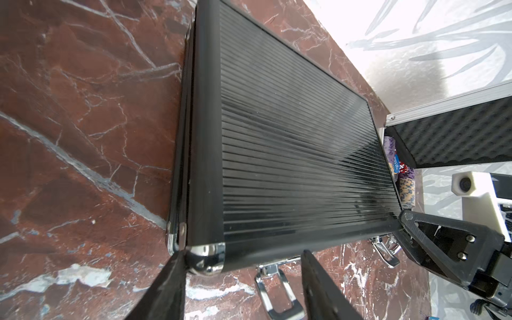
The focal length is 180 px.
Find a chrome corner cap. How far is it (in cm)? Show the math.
Position in the image: (205, 256)
Opposite edges: (187, 262), (224, 258)
Size in the image = sqrt((224 - 187)^2 + (262 - 258)^2) = 37 px
Actual size: about 1.8 cm
Depth = focal length * actual size / size in the image = 180 * 1.8 / 37 = 8.8 cm
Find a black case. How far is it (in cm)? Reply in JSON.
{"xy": [283, 184], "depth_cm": 13.4}
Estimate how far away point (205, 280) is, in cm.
18.0
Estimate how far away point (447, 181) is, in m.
0.675
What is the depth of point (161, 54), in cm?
18.3
